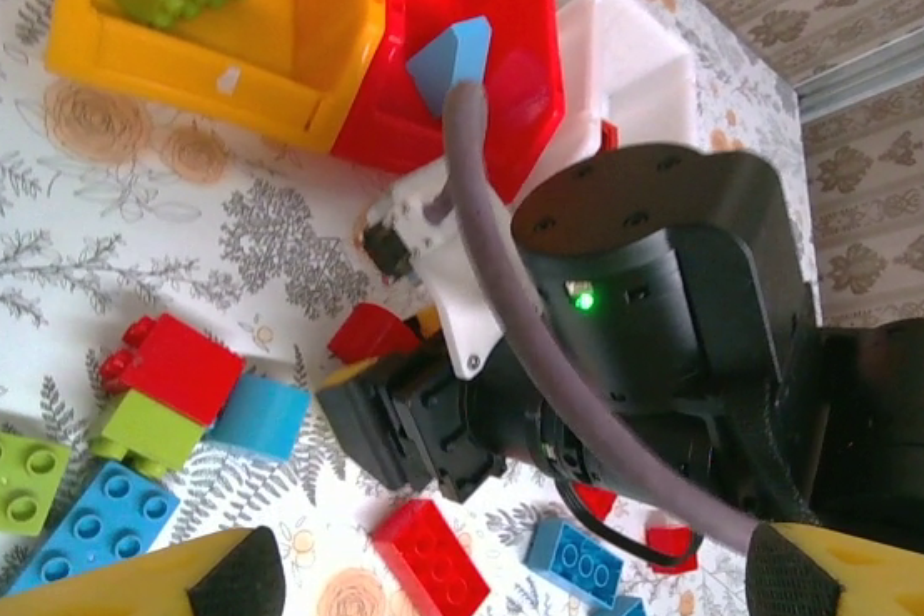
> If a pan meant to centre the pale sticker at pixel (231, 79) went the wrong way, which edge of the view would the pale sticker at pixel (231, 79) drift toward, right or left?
left
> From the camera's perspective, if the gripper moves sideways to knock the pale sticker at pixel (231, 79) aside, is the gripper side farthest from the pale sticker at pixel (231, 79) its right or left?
right
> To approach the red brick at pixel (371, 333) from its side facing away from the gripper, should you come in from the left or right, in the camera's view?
left
